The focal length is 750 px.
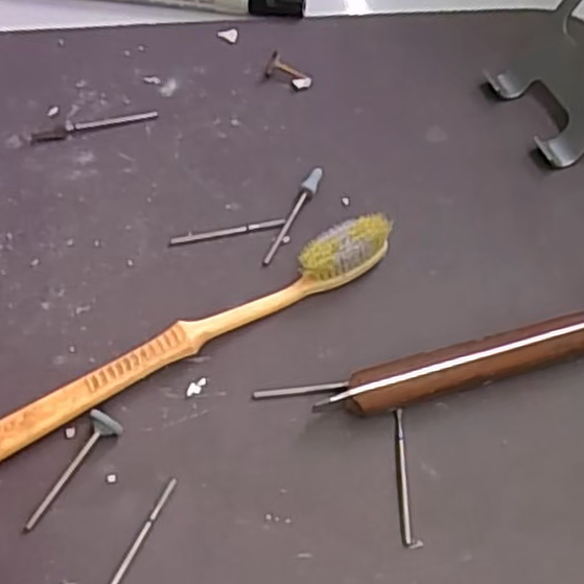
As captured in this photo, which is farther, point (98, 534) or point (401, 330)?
point (401, 330)

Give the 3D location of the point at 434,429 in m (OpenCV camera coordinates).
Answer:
(0.047, 0.045, 0.242)

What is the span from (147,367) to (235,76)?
0.155m

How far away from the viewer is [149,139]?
12.56 inches

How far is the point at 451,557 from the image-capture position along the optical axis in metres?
0.216

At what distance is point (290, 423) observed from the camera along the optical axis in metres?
0.244

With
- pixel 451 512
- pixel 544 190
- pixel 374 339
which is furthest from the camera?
pixel 544 190

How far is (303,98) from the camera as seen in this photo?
332 mm

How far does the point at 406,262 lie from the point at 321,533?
0.106m

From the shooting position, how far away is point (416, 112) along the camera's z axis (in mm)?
322

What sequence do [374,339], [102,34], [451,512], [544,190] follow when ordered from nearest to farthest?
[451,512] < [374,339] < [544,190] < [102,34]

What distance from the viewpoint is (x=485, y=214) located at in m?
0.293

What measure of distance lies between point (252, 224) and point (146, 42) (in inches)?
5.03

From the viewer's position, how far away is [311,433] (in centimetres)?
24.2

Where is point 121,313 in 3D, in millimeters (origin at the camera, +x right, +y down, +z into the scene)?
(-60, 8, 270)

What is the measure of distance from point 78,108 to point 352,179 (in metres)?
0.125

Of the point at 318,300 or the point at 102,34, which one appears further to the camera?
the point at 102,34

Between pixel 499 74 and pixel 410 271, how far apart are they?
11.9 centimetres

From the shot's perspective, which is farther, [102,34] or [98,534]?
[102,34]

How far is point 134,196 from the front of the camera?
30.0 centimetres

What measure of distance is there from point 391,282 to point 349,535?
95mm

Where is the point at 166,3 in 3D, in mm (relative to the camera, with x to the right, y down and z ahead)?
(-60, -140, 369)

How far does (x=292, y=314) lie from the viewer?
0.268 meters
